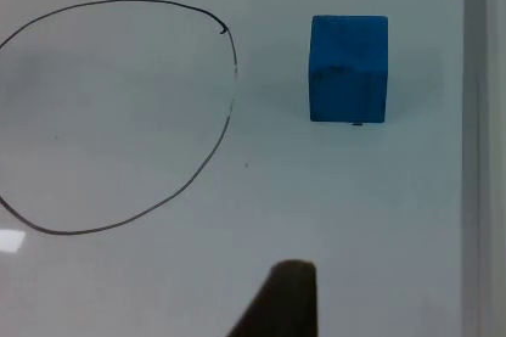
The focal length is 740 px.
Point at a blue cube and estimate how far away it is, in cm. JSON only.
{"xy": [349, 69], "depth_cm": 45.3}
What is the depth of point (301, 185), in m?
0.460
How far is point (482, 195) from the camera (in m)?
0.454
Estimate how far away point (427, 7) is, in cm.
56.6
